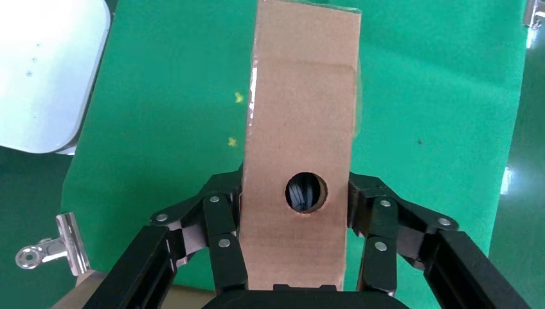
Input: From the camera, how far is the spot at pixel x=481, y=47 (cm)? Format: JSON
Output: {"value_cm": 41.6}
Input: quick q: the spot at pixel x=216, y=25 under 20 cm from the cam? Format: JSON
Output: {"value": false}
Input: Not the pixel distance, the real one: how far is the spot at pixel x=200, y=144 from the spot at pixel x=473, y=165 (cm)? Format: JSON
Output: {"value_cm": 39.4}
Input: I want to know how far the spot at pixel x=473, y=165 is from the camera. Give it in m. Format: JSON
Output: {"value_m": 0.409}
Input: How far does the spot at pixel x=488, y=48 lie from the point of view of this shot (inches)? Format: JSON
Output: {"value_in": 16.4}
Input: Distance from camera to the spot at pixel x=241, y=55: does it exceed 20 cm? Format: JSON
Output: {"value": true}
